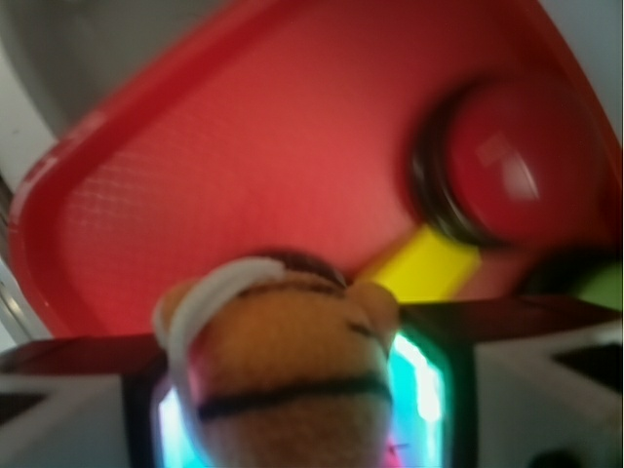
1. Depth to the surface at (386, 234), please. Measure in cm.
around 15.8 centimeters
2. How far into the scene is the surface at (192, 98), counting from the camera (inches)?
around 6.1 inches
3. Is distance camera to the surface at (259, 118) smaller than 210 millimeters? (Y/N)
Y
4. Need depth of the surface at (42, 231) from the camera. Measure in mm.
around 169 millimeters
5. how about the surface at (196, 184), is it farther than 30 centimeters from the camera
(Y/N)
N
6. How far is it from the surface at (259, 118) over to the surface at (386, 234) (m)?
around 0.084 meters
